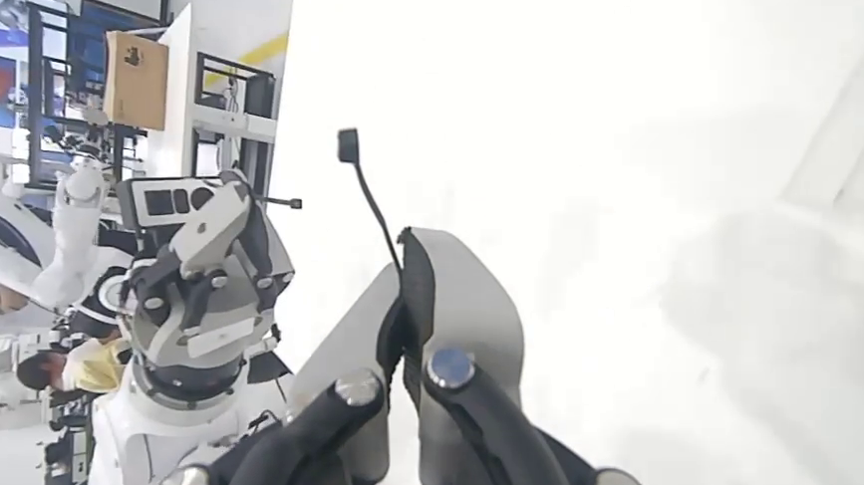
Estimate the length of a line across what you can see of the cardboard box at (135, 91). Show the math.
Actual size ≈ 28.1 cm
Endpoints: (134, 127), (138, 36)
Size in the image = √((138 - 134)² + (127 - 36)²) = 91 px
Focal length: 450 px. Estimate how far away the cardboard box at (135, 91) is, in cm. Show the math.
Depth = focal length × actual size / size in the image = 450 × 28.1 / 91 = 139.0 cm
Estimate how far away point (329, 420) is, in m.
0.079
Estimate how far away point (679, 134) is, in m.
0.200
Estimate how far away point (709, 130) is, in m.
0.190
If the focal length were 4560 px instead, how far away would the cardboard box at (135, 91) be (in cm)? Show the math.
Depth = focal length × actual size / size in the image = 4560 × 28.1 / 91 = 1408.1 cm
